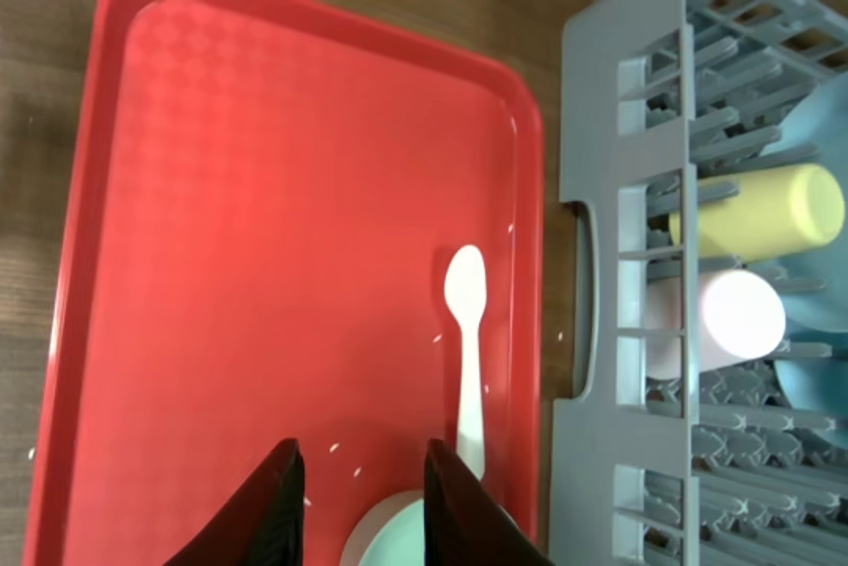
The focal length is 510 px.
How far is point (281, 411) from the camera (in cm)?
30.0
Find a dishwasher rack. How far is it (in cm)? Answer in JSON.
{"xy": [721, 466], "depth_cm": 41.4}
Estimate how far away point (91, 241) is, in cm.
26.6
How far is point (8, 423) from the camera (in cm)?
24.9
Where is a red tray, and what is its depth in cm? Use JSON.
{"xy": [310, 148], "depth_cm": 32.2}
